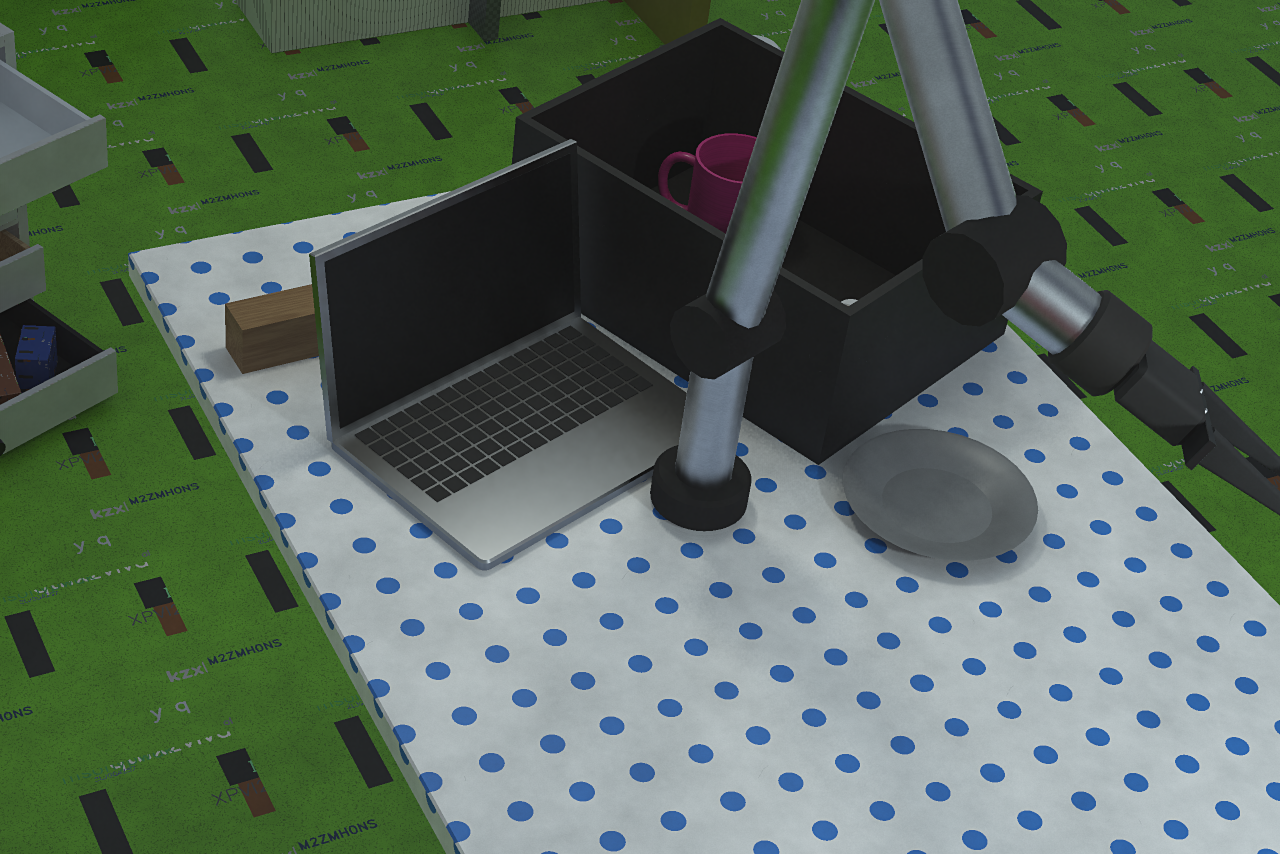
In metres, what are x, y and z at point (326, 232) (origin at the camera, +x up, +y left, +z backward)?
(0.192, 0.310, -2.248)

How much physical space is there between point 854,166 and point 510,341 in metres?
0.412

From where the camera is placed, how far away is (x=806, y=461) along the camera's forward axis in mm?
2060

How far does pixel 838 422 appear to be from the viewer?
6.706 feet

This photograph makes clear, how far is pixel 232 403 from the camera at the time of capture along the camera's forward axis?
203.3cm

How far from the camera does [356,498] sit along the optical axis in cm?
195.5

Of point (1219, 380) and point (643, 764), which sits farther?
point (1219, 380)

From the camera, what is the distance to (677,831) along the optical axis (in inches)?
67.36

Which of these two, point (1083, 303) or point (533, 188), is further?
point (533, 188)

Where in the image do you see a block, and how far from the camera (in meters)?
(271, 329), 2.050 meters

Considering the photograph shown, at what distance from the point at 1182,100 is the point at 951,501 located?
270.1cm

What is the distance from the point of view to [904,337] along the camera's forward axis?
81.13 inches

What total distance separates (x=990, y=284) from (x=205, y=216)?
8.488 ft

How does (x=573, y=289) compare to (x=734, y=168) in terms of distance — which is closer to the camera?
(x=573, y=289)

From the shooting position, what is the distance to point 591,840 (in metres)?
1.695

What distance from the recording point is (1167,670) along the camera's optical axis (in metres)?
1.904

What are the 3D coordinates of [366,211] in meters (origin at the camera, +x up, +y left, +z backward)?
(0.216, 0.275, -2.283)

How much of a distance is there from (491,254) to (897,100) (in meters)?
2.475
